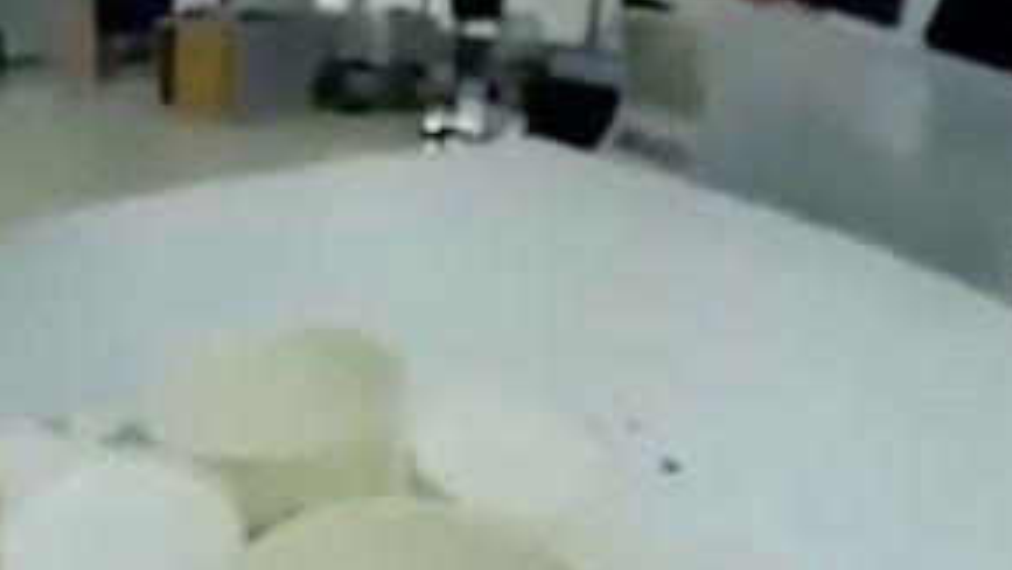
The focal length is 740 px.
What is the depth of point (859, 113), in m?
0.72
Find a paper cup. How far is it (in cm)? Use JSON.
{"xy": [292, 417], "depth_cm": 17.6}
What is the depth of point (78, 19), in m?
5.13
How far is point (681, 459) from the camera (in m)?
0.32
